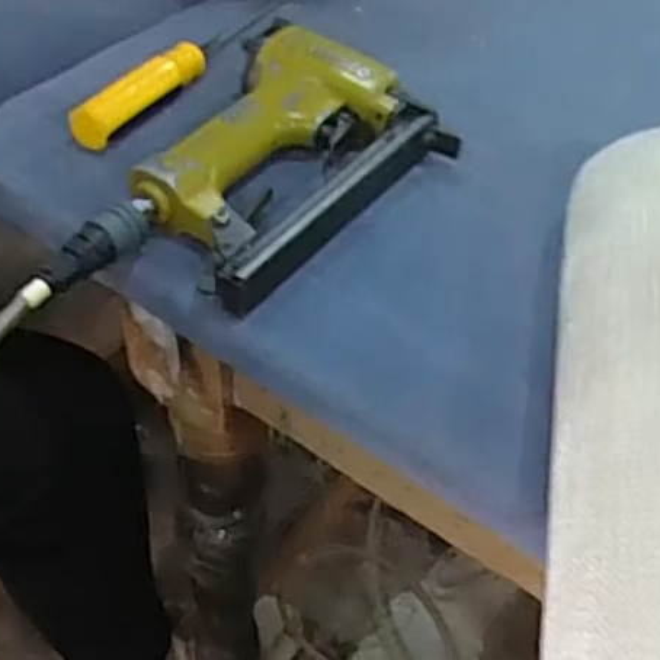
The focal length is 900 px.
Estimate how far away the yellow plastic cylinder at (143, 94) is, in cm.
55.6
